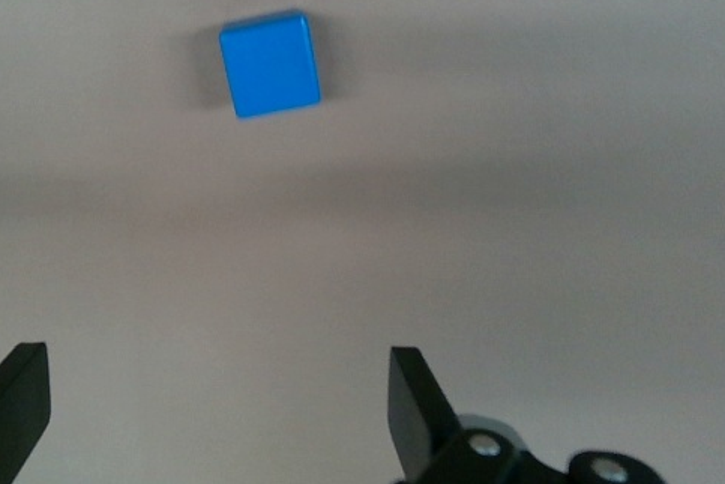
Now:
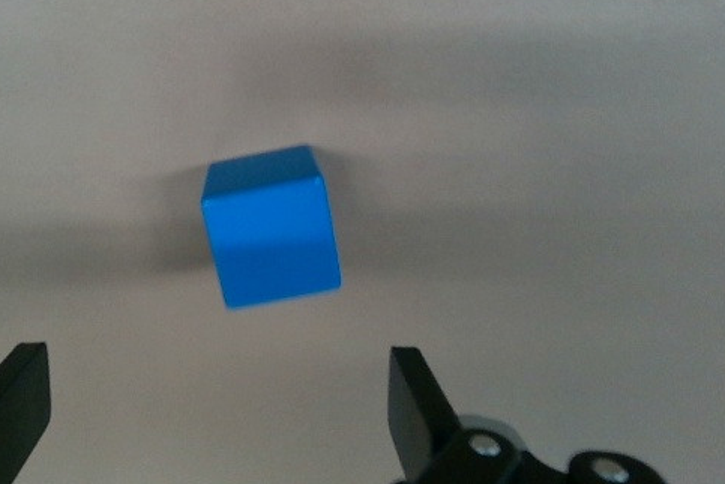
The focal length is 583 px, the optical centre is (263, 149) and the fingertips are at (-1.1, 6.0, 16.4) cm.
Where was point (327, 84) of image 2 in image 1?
out of view
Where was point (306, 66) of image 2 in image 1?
out of view
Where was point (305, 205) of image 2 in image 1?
[293, 39]
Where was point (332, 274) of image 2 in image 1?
[314, 91]
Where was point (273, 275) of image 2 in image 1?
[272, 92]
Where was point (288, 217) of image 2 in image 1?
[282, 47]
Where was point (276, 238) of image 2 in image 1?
[273, 63]
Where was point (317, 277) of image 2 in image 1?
[302, 93]
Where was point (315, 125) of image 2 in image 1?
out of view
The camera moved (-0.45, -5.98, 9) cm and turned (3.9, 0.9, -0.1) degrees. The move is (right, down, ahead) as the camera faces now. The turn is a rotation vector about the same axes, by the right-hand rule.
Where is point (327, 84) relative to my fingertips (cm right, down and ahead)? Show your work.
In image 1: out of view, so can't triangulate
Depth ≈ 26.3 cm
Right of the camera = (x − centre x) × depth ÷ focal length = (327 − 263) × 26.3 ÷ 583 = 2.9 cm
Down from the camera = (y − centre y) × depth ÷ focal length = (84 − 149) × 26.3 ÷ 583 = -2.9 cm
Offset = (right, down, depth) − fingertips = (2.9, -2.9, 26.3) − (-1.1, 6.0, 16.4) = (4.0, -8.9, 9.9) cm
Between the fingers? no
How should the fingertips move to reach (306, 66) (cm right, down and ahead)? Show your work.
In image 1: out of view, so can't triangulate
Depth ≈ 26.0 cm
Right of the camera = (x − centre x) × depth ÷ focal length = (306 − 263) × 26.0 ÷ 583 = 1.9 cm
Down from the camera = (y − centre y) × depth ÷ focal length = (66 − 149) × 26.0 ÷ 583 = -3.7 cm
Offset = (right, down, depth) − fingertips = (1.9, -3.7, 26.0) − (-1.1, 6.0, 16.4) = (3.0, -9.7, 9.6) cm
Between the fingers? no
